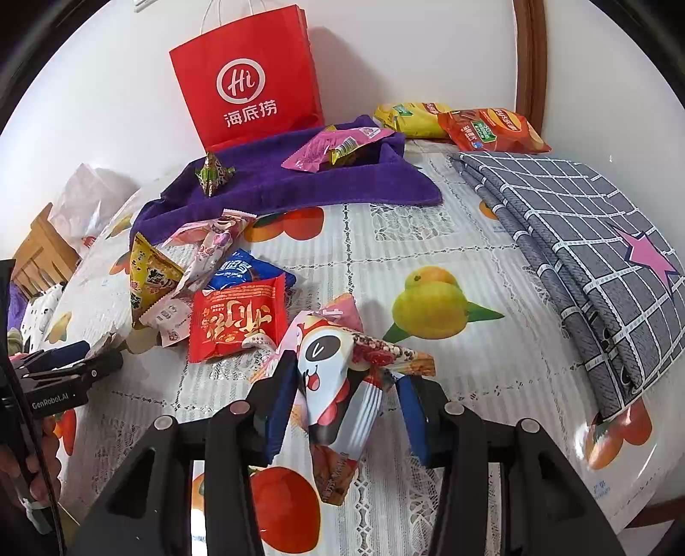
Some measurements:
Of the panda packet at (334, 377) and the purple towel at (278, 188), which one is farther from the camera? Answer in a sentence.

Comparing the purple towel at (278, 188) with the panda packet at (334, 377), the object at greater depth is the purple towel.

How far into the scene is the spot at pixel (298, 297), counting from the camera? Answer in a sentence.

The picture puts the spot at pixel (298, 297) at a depth of 19.5 cm.

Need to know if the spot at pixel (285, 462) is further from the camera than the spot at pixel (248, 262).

no

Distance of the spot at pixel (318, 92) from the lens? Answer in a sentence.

The spot at pixel (318, 92) appears at a camera distance of 38.7 cm.

